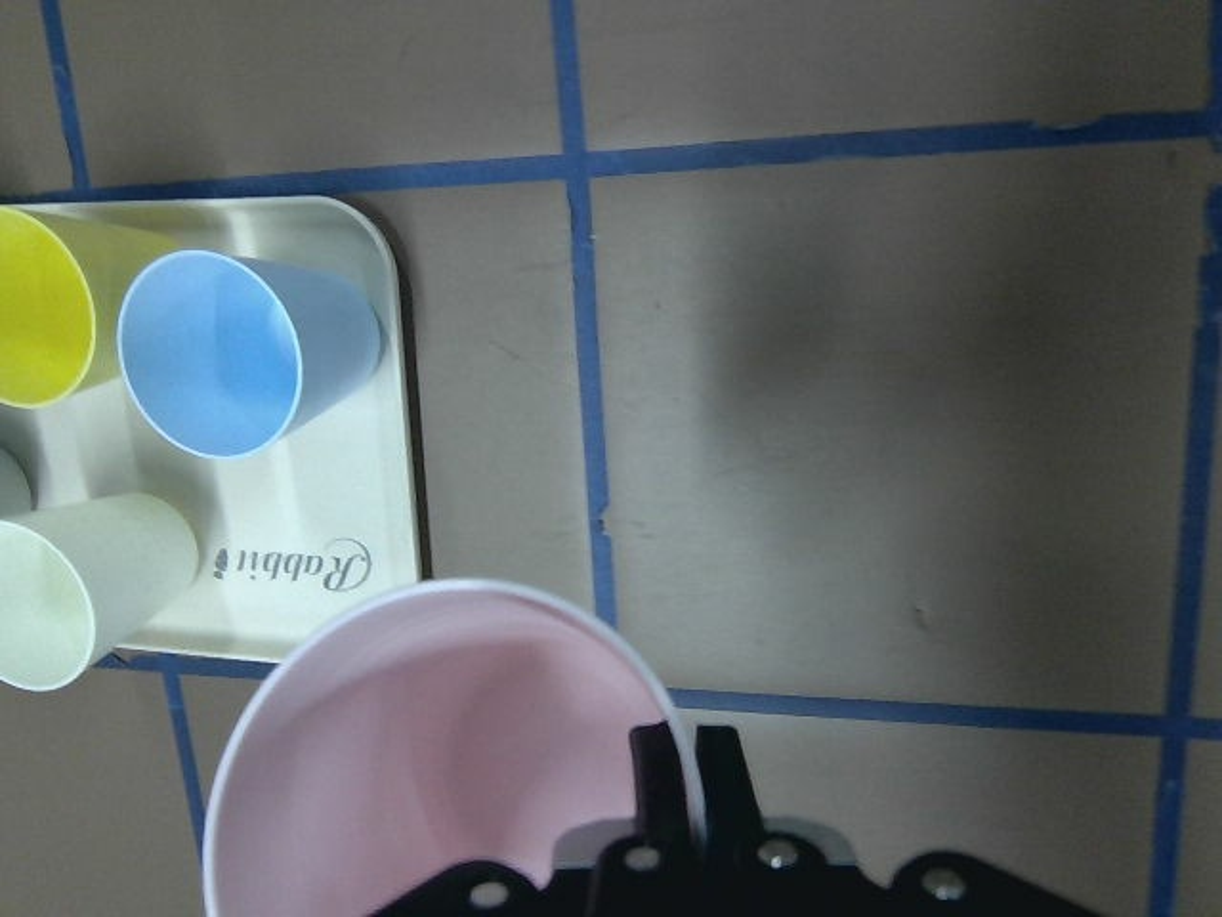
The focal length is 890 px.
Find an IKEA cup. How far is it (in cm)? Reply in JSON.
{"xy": [239, 348], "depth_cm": 38.8}
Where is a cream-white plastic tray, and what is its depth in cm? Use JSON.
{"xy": [302, 524], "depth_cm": 43.0}
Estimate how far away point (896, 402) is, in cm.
36.4
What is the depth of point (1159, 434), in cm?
34.6
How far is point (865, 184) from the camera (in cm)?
34.6
